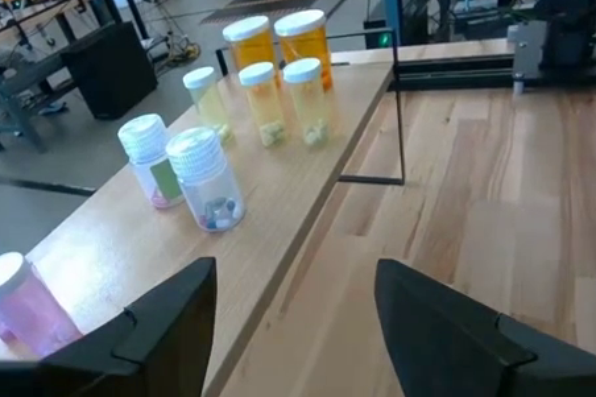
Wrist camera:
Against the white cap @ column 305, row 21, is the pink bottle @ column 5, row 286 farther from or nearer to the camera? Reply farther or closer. closer
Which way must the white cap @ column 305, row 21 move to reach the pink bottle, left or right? left
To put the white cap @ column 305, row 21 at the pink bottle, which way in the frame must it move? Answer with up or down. down
